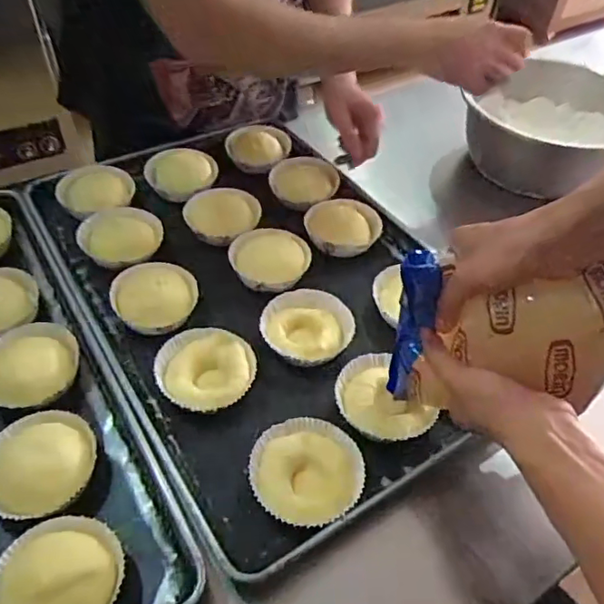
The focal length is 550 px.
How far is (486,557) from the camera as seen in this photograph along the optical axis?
0.483 meters

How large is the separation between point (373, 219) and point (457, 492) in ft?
1.151

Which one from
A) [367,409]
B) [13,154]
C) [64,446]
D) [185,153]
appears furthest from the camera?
[13,154]

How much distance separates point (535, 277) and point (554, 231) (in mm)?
41

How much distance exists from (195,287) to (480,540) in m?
0.387

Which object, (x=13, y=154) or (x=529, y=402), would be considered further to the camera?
(x=13, y=154)

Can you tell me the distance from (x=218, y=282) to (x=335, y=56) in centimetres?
31.7

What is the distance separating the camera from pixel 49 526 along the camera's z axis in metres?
0.449

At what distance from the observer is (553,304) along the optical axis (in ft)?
1.406

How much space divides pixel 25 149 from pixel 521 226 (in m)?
2.117

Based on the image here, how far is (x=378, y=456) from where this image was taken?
0.545 metres

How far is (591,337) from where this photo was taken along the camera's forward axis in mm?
424

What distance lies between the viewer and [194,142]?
0.875m

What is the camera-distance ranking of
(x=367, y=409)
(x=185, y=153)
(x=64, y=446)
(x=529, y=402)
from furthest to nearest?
(x=185, y=153) → (x=367, y=409) → (x=64, y=446) → (x=529, y=402)

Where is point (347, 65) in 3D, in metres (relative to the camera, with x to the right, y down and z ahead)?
(0.059, -0.304, 0.711)

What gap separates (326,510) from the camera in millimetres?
463

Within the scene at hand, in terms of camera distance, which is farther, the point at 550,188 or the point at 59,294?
the point at 550,188

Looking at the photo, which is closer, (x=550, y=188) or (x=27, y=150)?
(x=550, y=188)

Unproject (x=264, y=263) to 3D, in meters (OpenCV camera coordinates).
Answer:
(-0.045, -0.046, 0.663)

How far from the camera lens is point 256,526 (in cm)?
48.5

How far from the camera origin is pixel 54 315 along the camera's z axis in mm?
647

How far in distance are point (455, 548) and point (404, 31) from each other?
58.7cm

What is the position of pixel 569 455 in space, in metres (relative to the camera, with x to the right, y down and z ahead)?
(0.182, 0.105, 0.376)
